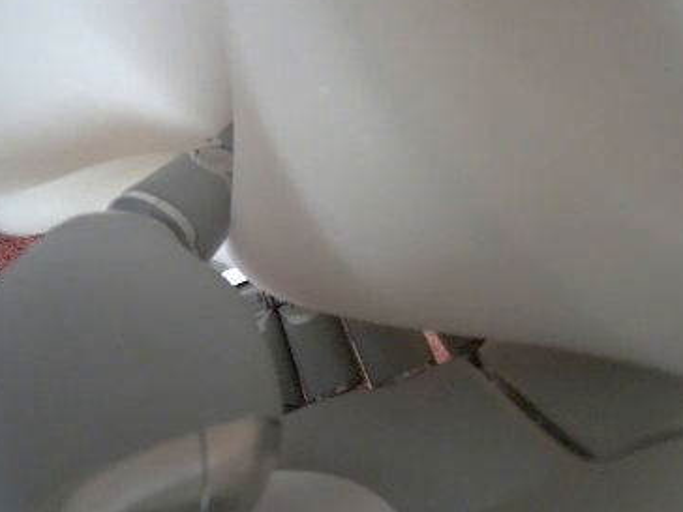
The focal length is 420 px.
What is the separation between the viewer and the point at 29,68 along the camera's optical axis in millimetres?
113

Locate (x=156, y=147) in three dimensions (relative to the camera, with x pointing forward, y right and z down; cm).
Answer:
(12.3, -5.7, -3.0)

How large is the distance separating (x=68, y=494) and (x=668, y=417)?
77mm

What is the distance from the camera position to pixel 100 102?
119mm

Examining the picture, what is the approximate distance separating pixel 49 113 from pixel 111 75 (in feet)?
0.072

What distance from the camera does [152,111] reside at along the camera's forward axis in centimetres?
12.2

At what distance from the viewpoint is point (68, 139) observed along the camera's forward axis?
11.9 centimetres

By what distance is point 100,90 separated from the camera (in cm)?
11.8

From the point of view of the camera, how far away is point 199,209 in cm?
8.8

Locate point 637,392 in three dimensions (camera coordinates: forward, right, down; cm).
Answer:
(6.8, 4.3, 1.9)

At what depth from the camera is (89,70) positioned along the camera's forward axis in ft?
0.381

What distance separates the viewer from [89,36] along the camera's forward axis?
0.114 m

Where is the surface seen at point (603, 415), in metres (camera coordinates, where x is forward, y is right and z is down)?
(0.065, 0.037, 0.022)

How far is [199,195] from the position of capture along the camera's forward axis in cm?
9.1
